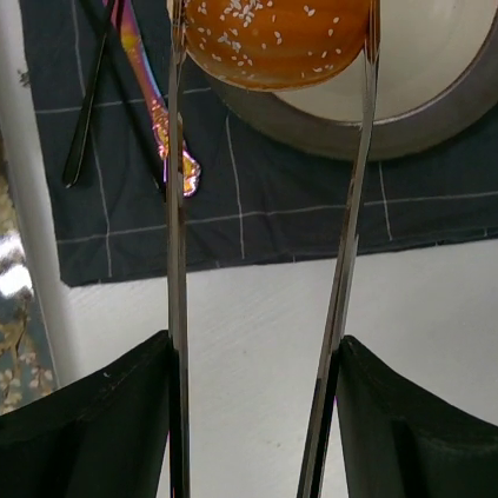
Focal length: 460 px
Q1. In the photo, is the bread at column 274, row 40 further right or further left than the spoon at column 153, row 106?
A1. right

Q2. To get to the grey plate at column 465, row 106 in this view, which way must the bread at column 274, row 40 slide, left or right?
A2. right

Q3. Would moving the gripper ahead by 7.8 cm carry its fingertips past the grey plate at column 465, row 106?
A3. No.

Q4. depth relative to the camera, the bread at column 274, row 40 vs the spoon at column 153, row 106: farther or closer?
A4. closer

